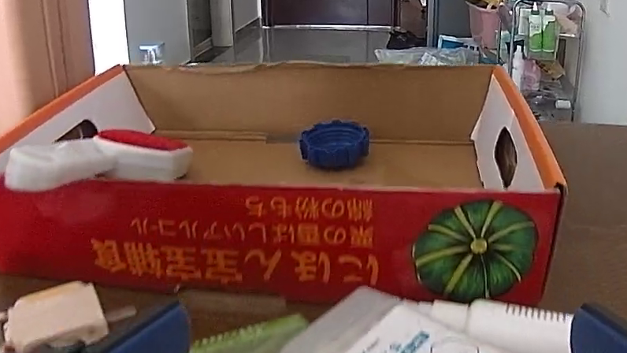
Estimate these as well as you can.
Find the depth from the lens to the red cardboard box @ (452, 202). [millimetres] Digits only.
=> 263
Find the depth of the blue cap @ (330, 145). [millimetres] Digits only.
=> 446
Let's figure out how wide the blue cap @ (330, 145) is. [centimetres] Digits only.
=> 5.3
